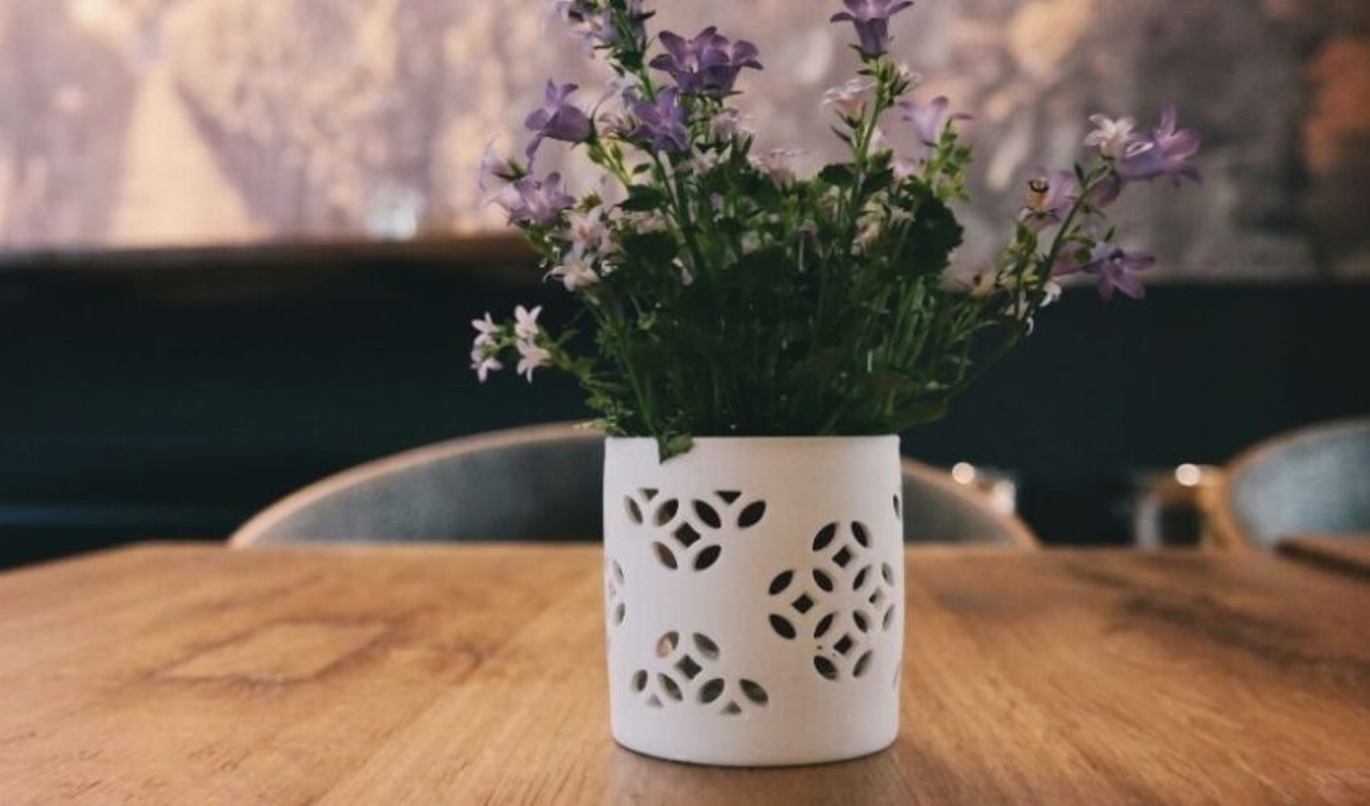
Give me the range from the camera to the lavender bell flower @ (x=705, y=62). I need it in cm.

Roughly 56.0 centimetres.

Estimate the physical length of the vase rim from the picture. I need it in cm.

Roughly 8.4 centimetres.

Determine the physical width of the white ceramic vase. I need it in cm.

Roughly 8.4 centimetres.

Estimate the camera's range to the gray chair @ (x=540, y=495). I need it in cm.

Roughly 140.5 centimetres.

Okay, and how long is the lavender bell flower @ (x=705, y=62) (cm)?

Roughly 2.9 centimetres.

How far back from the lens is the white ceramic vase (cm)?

Roughly 58.5 centimetres.

